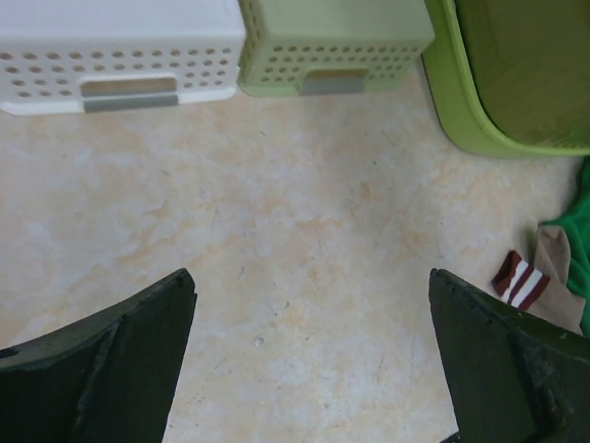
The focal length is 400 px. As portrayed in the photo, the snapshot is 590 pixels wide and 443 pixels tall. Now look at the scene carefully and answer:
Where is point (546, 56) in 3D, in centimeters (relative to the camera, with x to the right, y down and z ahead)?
(22.5, -14.7, 34.8)

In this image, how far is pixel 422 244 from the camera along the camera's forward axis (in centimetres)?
45.2

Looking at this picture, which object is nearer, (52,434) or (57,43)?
(52,434)

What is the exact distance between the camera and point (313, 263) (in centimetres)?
40.0

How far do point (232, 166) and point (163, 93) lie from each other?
0.299 ft

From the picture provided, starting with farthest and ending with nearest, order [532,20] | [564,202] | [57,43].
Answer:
[564,202] > [532,20] > [57,43]

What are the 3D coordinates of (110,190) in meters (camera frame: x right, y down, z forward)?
(-0.159, -0.027, 0.352)

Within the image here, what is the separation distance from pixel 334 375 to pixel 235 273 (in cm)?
13.8

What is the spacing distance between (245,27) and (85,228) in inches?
9.12

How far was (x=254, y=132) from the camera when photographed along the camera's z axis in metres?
0.411

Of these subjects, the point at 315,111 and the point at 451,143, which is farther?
the point at 451,143

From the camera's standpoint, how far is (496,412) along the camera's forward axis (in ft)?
0.299

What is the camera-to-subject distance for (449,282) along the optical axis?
0.406ft

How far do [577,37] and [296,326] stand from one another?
1.134 ft

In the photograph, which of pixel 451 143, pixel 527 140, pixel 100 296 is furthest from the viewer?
pixel 451 143

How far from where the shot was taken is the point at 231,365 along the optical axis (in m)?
0.352

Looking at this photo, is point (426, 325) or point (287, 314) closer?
point (287, 314)

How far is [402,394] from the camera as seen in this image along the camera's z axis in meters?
0.400

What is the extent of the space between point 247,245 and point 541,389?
32.3 cm

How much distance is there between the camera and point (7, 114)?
1.110 ft

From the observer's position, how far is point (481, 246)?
1.577 ft

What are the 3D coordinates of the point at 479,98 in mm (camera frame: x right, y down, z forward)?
(201, -134, 429)

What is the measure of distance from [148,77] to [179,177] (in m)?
0.090
